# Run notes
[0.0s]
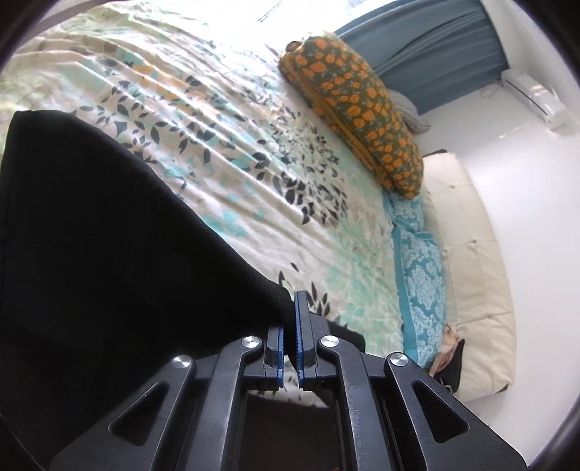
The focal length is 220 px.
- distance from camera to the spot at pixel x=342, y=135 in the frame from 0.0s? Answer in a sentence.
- The spot at pixel x=342, y=135 in the frame from 0.0s lies at roughly 904 millimetres from the camera.
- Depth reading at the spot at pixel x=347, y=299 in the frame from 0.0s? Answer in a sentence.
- The estimated depth of the spot at pixel x=347, y=299 in the frame from 0.0s from the camera is 528 millimetres.
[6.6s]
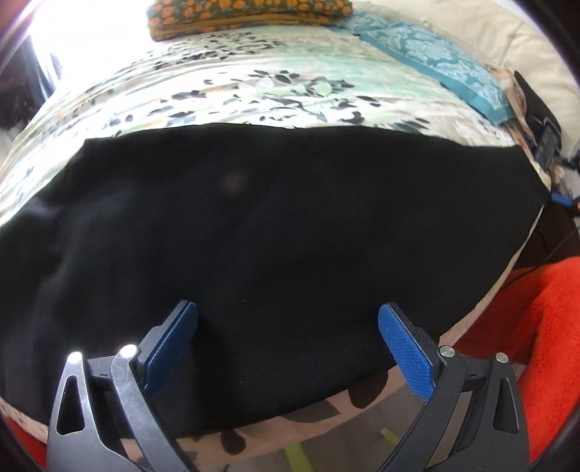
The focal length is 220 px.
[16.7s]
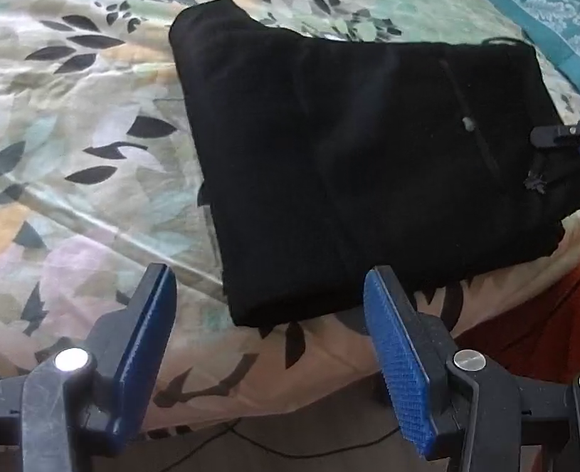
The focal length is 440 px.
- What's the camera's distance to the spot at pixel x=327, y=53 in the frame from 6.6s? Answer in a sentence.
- The estimated depth of the spot at pixel x=327, y=53 in the frame from 6.6s from the camera is 425 millimetres.
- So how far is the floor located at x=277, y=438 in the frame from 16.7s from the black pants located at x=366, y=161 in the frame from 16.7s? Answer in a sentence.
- A straight line from the floor located at x=277, y=438 in the frame from 16.7s to the black pants located at x=366, y=161 in the frame from 16.7s would be 535 millimetres long.
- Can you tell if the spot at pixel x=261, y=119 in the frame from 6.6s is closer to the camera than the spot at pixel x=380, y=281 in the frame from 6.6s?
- No
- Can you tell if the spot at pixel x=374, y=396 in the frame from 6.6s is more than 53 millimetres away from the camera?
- Yes
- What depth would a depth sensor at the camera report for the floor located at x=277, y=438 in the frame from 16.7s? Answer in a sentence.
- The photo places the floor located at x=277, y=438 in the frame from 16.7s at a depth of 646 millimetres.
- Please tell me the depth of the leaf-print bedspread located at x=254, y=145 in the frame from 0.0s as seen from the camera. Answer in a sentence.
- The leaf-print bedspread located at x=254, y=145 in the frame from 0.0s lies at roughly 441 millimetres from the camera.
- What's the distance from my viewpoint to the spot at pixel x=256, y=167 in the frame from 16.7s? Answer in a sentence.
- The z-distance from the camera to the spot at pixel x=256, y=167 in the frame from 16.7s is 239 millimetres.
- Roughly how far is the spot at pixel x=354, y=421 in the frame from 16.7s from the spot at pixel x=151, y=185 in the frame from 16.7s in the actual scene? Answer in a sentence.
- The spot at pixel x=354, y=421 in the frame from 16.7s and the spot at pixel x=151, y=185 in the frame from 16.7s sit about 601 millimetres from each other.
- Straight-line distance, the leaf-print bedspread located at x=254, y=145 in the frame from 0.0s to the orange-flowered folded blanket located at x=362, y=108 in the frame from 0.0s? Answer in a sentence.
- A straight line from the leaf-print bedspread located at x=254, y=145 in the frame from 0.0s to the orange-flowered folded blanket located at x=362, y=108 in the frame from 0.0s would be 569 millimetres long.
